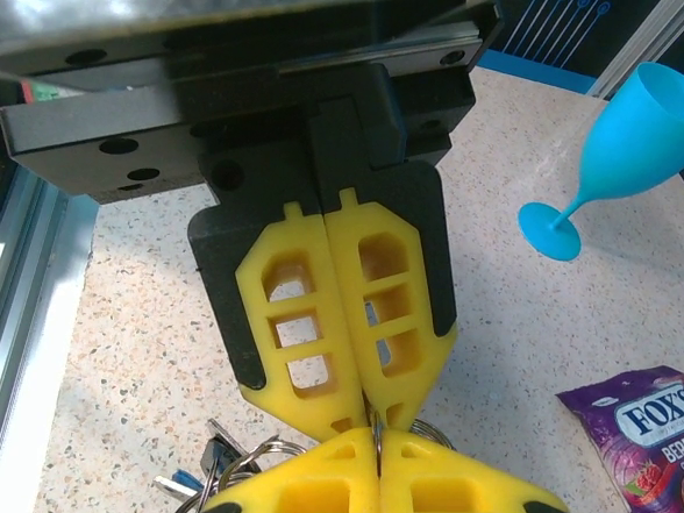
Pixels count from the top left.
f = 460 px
Compute the lateral displacement of the blue tag at (180, 481) from the center of the fingertips. Give it in inches. A rough figure will do. Answer in JSON. Count right as positive.
Answer:
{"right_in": -4}
Along the gripper's forward direction, how far do the fingertips have left to the blue tag at (180, 481) in inches? A rough figure will do. Answer in JSON.
Answer:
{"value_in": 4}
wrist view, fingers at the blue tag at (180, 481), up or down? Answer in JSON.
Answer:
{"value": "down"}
